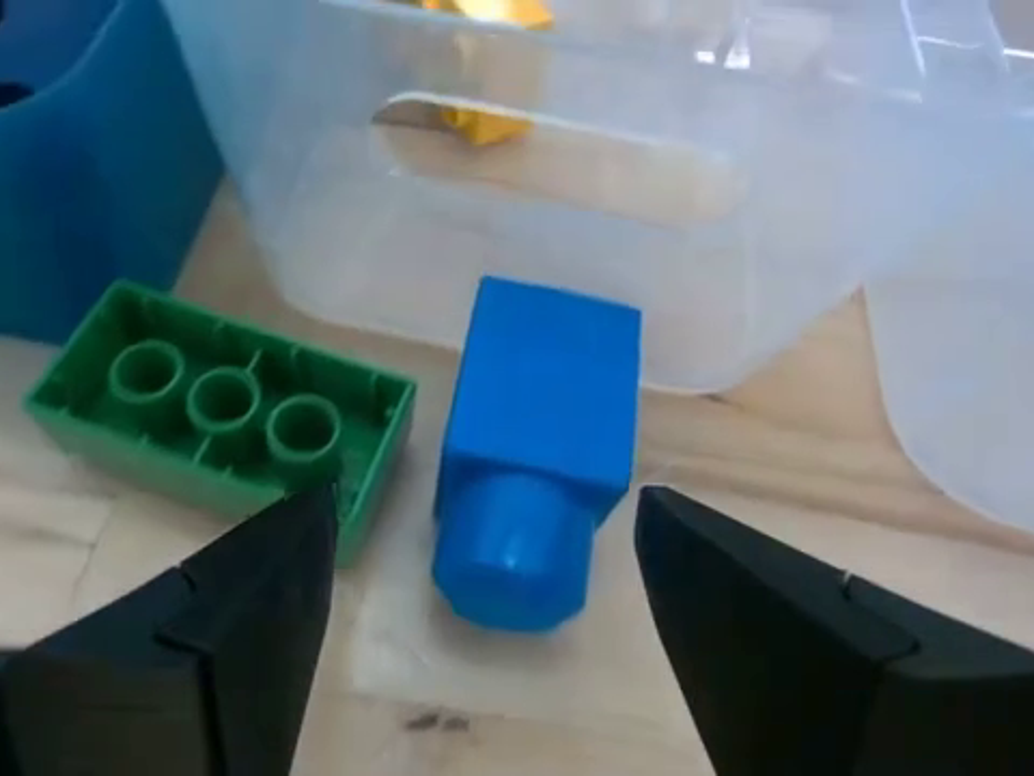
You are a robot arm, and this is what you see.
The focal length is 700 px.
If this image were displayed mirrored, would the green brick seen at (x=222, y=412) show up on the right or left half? Right.
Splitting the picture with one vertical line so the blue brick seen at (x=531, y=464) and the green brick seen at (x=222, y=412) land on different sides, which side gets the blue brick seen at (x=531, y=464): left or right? Right.
